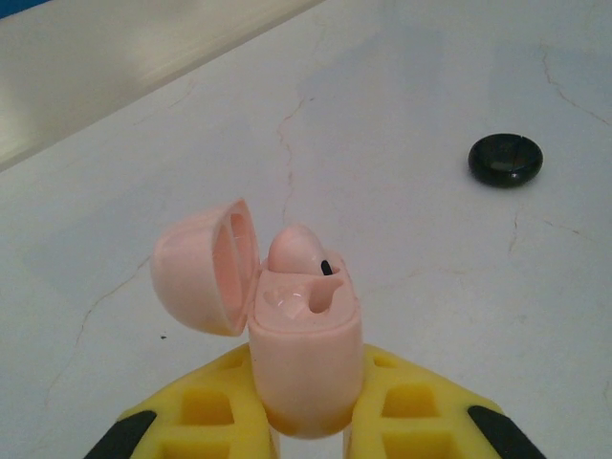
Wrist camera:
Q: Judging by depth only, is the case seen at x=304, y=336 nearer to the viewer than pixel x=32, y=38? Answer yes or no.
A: Yes
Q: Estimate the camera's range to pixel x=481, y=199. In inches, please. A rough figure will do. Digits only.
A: 11
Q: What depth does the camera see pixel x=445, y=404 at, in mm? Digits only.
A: 64
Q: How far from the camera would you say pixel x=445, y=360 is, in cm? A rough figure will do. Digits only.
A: 20
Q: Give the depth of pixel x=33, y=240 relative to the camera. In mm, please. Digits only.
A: 337
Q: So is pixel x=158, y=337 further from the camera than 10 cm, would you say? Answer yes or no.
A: Yes
